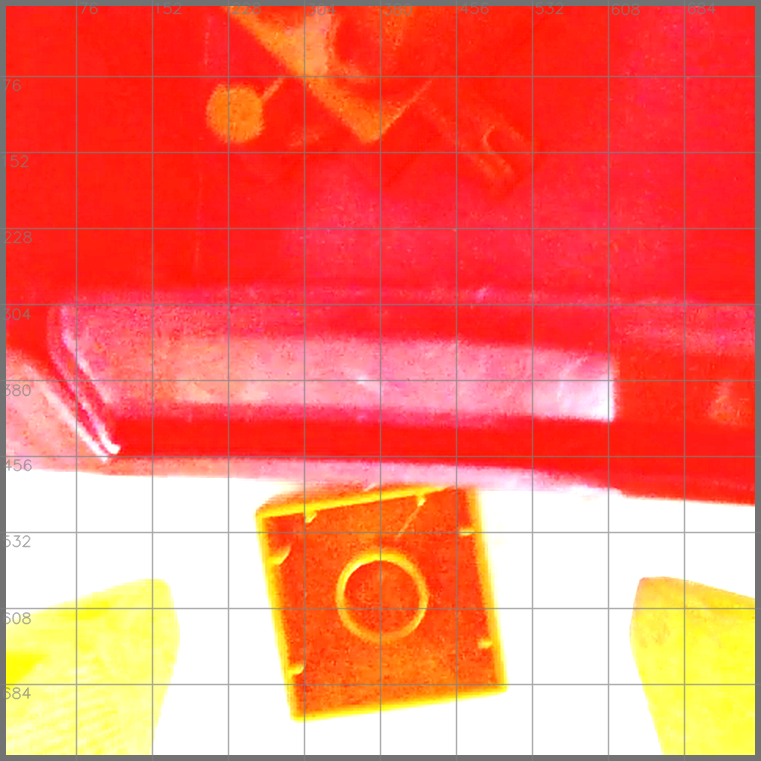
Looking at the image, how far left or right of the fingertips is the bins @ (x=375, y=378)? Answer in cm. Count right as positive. -0.3
